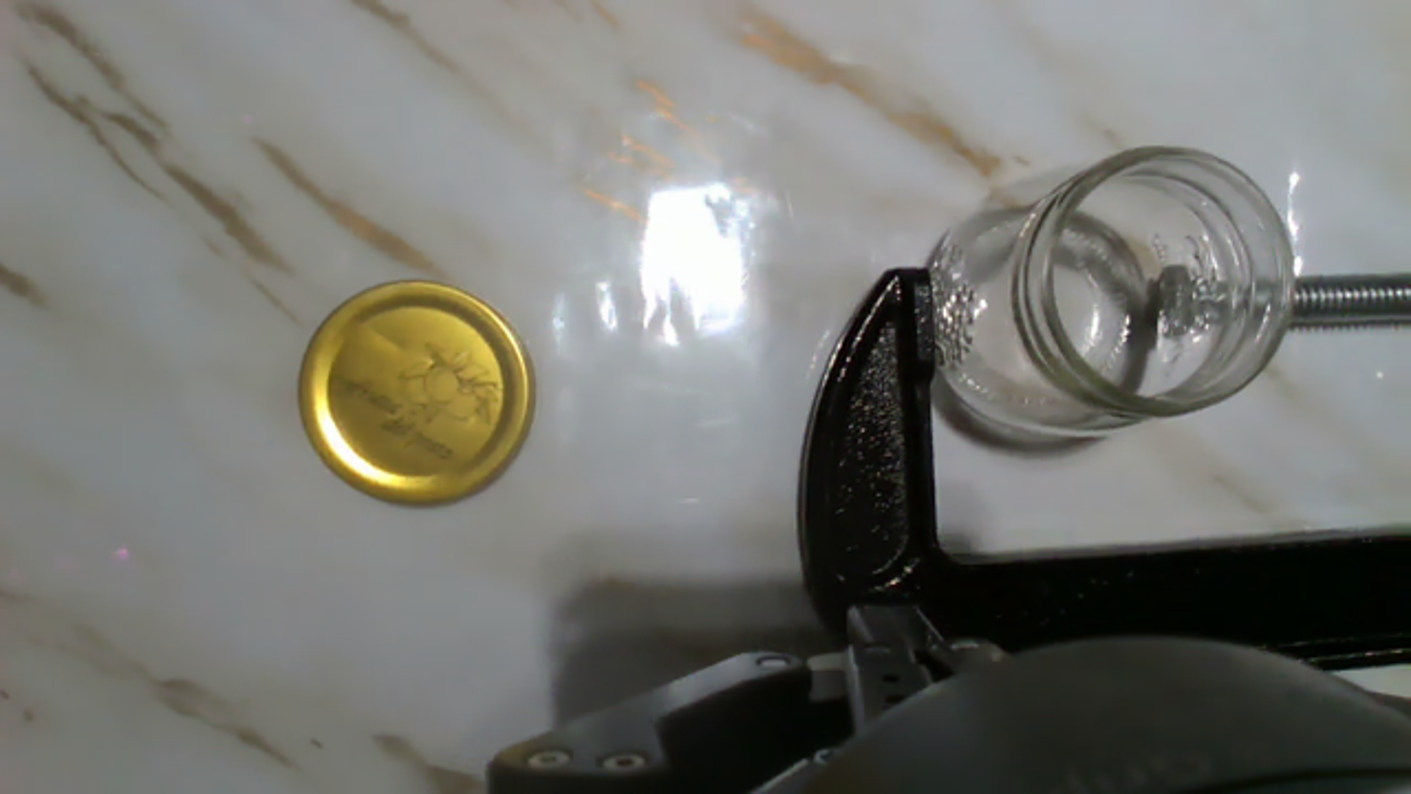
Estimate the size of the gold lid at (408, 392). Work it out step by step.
Real span ~ 7.2 cm
Endpoints: (300, 392), (532, 392)
Span in pixels = 532 - 300 = 232 px
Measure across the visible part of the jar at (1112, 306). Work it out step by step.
Real span ~ 6.5 cm
Endpoints: (1081, 173), (1140, 420)
Span in pixels = sqrt((1140 - 1081)**2 + (420 - 173)**2) = 254 px
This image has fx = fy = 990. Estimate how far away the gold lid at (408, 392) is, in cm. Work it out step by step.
Depth = focal length * real span / span in pixels = 990 * 7.2 / 232 = 30.7 cm
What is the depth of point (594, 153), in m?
0.330
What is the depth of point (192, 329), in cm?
32.0
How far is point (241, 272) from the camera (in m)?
0.322
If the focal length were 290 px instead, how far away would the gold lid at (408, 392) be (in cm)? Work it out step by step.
Depth = focal length * real span / span in pixels = 290 * 7.2 / 232 = 9.0 cm
